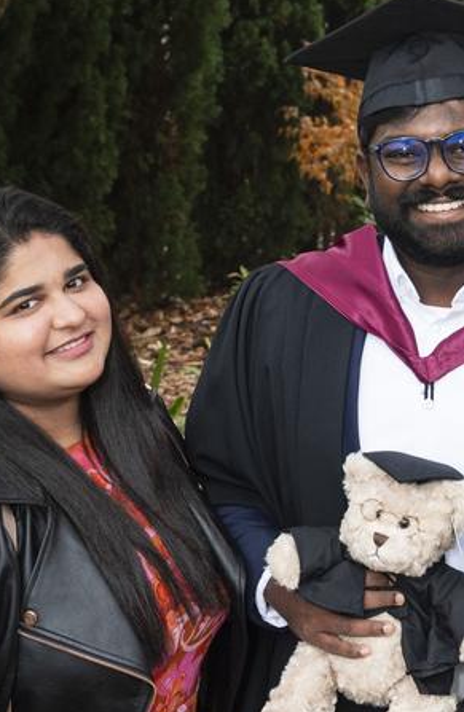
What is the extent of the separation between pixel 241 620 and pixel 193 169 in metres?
5.94

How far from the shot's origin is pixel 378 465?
6.02ft

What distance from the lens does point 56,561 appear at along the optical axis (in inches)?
67.8

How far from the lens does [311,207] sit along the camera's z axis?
347 inches

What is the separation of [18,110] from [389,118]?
17.1ft

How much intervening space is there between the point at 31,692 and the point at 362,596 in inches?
21.3

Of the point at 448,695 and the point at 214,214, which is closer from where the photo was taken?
the point at 448,695

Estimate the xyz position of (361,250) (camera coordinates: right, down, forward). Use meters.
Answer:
(0.25, -0.20, 2.20)

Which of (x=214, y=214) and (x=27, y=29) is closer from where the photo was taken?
(x=27, y=29)

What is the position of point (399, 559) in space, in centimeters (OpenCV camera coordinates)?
(26, 32, 180)

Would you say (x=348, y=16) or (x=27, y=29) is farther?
(x=348, y=16)

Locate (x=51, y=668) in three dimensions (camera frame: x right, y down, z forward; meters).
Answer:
(-0.26, 0.46, 1.71)

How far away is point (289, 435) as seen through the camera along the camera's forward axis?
6.90ft

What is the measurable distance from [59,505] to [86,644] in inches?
8.3

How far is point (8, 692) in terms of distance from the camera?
171 cm

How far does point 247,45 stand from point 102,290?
21.0 ft

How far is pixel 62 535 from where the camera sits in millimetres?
1746

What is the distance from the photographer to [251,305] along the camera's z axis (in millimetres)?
2247

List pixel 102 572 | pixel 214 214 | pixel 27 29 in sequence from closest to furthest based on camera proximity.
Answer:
1. pixel 102 572
2. pixel 27 29
3. pixel 214 214

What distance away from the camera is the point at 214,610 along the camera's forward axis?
1.95 m

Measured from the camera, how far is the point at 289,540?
1922mm

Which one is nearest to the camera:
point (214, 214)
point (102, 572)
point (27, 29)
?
point (102, 572)

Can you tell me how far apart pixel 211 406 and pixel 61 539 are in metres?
0.58
